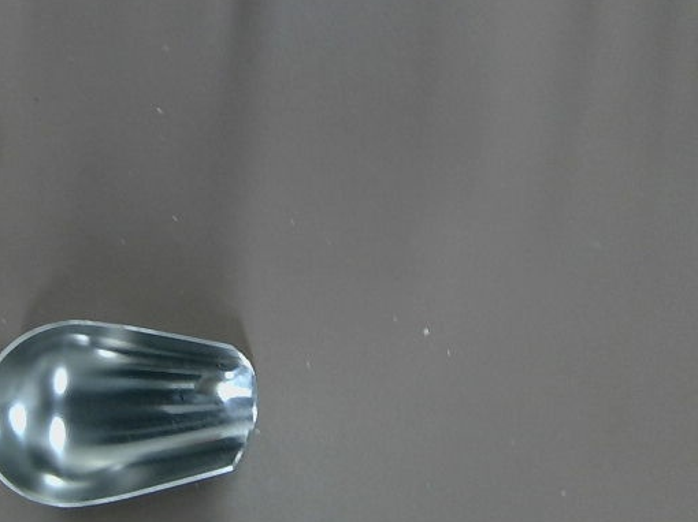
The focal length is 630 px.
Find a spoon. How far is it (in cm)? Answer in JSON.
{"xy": [91, 411], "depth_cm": 34.7}
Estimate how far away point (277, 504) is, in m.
0.369
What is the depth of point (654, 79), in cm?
36.2
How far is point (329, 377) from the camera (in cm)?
36.9
